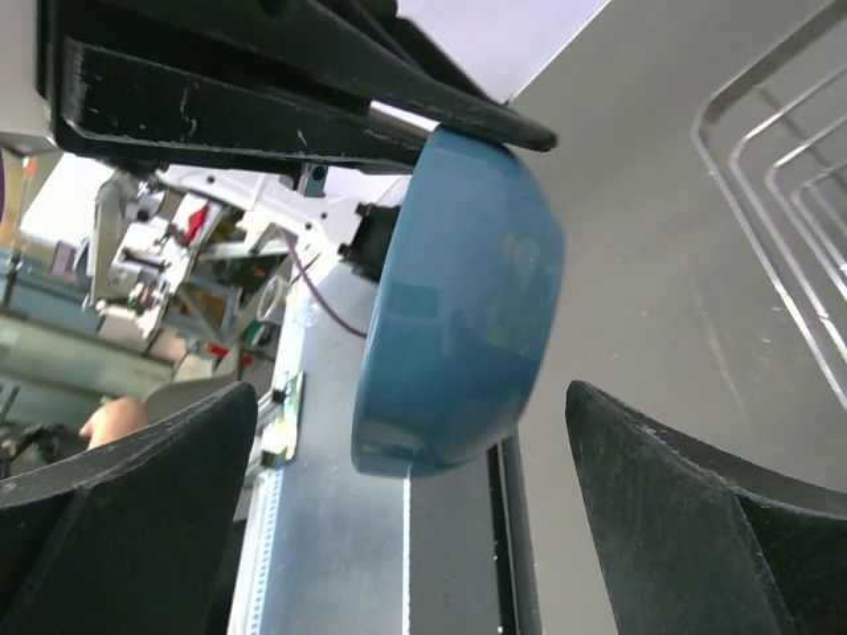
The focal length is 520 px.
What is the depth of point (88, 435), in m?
1.049
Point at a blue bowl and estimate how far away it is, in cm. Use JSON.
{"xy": [474, 263], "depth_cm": 12.5}
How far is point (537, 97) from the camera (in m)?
0.646
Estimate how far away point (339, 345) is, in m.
0.861
